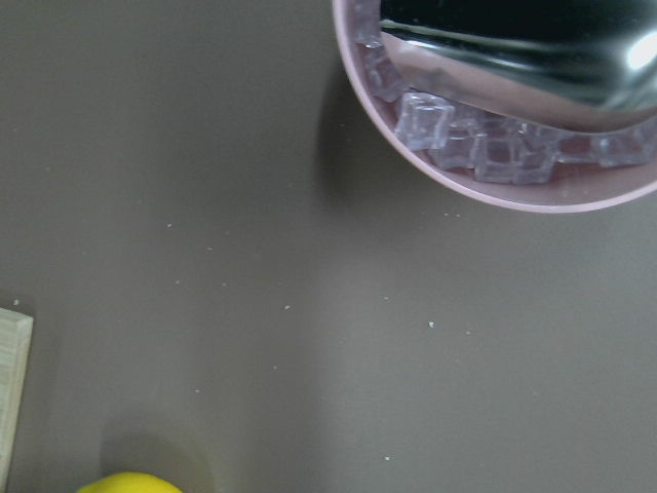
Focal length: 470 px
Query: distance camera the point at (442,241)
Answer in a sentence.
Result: The point at (442,241) sits about 32.0 cm away.
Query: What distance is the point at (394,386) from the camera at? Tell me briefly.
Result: Estimated at 32.9 cm.
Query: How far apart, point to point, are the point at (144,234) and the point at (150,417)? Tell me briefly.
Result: Looks like 13.1 cm.
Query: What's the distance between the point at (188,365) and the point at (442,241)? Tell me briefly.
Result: Just about 19.7 cm.
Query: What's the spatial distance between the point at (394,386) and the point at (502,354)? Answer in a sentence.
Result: The distance is about 7.7 cm.
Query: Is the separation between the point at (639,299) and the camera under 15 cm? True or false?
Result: false
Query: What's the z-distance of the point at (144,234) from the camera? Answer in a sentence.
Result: The camera is 33.1 cm from the point at (144,234).
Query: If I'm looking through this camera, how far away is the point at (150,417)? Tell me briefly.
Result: 34.0 cm or so.
